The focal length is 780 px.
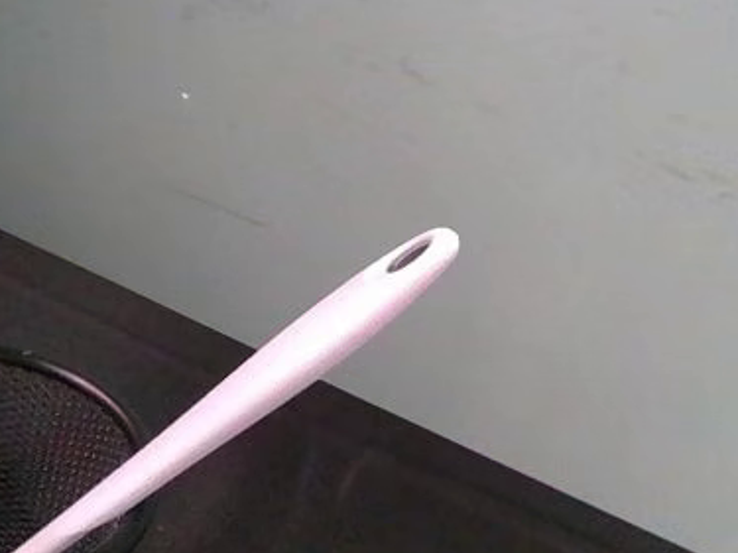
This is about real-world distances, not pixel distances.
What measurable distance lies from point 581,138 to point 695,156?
9.0cm

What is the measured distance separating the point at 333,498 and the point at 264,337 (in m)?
0.46

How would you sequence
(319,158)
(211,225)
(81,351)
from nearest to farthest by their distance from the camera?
(81,351), (319,158), (211,225)

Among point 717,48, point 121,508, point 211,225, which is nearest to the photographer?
point 121,508

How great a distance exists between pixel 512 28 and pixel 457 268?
0.702ft

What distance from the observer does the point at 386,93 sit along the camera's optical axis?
0.69m

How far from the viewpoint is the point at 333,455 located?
38.0cm

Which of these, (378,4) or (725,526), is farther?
(725,526)

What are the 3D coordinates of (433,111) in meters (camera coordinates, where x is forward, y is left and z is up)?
(0.691, -0.055, 0.144)

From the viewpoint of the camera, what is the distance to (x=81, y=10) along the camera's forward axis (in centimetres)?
73.4

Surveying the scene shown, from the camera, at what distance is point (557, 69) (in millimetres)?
659

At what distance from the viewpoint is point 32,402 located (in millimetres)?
203

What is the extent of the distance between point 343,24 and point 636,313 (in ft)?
1.19

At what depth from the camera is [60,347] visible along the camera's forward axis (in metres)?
0.37

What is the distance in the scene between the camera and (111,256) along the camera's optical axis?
0.81 metres

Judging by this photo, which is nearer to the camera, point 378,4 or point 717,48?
point 717,48

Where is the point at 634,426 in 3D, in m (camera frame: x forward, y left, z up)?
(0.746, -0.248, -0.141)

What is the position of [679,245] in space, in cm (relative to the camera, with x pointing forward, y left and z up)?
(68.3, -26.2, 2.6)

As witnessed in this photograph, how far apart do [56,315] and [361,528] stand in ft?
0.63

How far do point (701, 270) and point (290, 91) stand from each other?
1.287 feet

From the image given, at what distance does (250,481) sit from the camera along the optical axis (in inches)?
13.54

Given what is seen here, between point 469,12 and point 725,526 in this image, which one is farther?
point 725,526

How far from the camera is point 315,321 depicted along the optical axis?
0.16 metres
